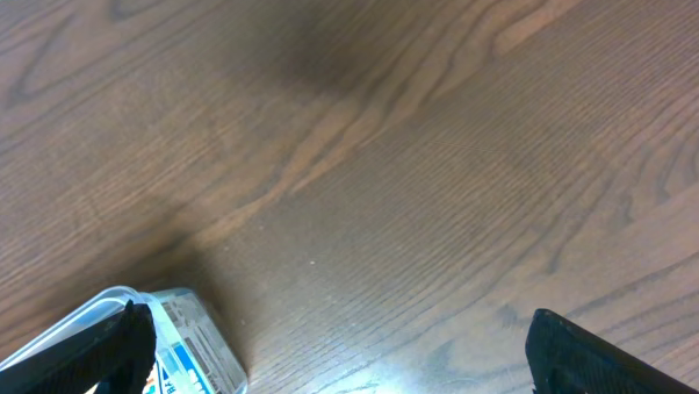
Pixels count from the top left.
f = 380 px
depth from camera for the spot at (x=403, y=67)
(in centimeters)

34.4 cm.

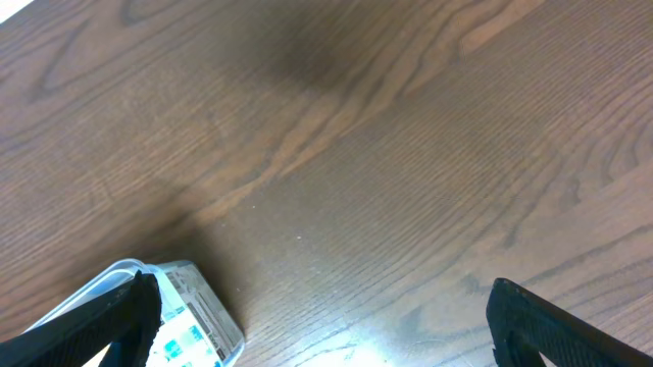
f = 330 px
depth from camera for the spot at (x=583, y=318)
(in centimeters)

30.1 cm.

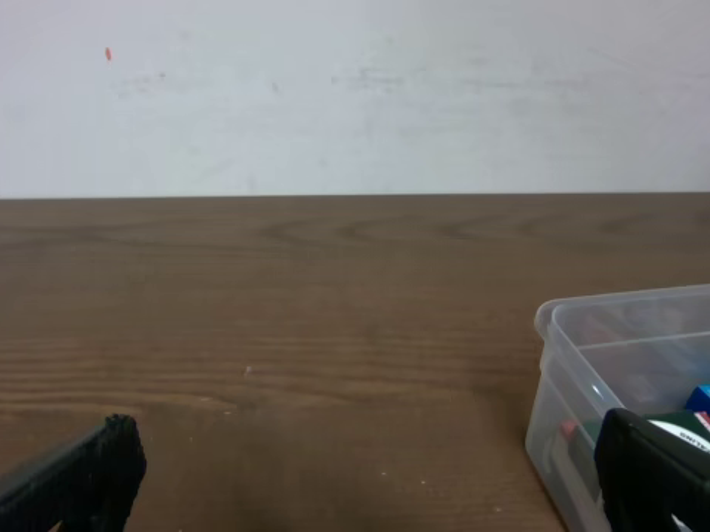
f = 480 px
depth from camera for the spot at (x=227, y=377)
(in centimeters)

33.8 cm.

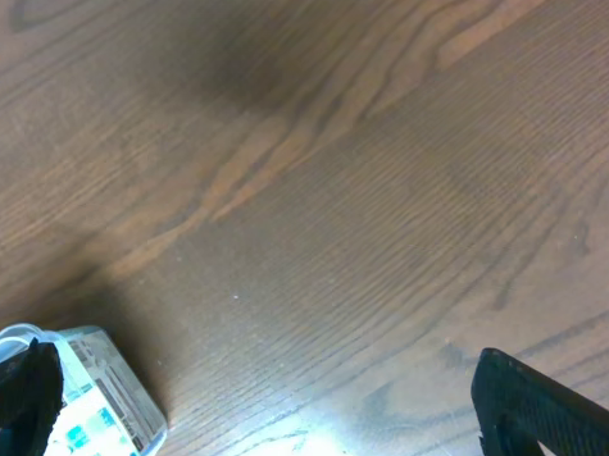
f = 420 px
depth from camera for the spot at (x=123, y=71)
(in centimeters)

35.0 cm.

